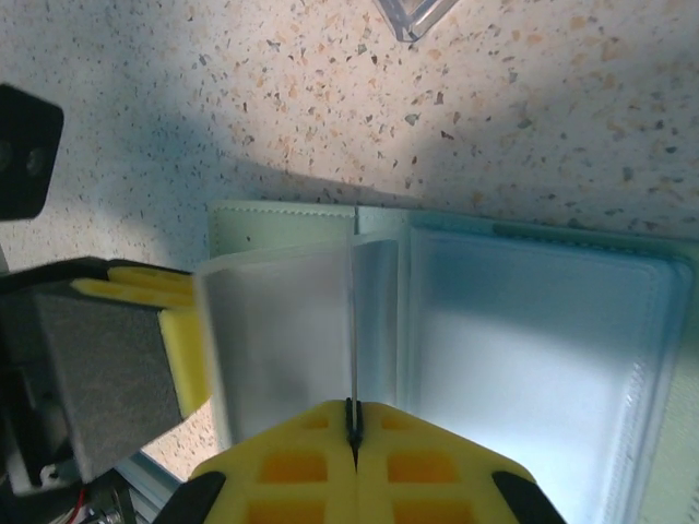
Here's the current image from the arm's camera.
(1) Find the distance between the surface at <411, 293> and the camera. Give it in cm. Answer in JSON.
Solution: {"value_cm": 13.8}
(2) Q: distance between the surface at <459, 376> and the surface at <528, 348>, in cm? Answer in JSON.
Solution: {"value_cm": 2.5}
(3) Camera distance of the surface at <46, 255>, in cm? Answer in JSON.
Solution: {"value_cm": 33.7}
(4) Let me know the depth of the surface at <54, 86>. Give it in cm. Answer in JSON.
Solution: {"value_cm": 25.2}
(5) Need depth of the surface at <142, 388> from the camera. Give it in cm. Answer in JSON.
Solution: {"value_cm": 12.4}
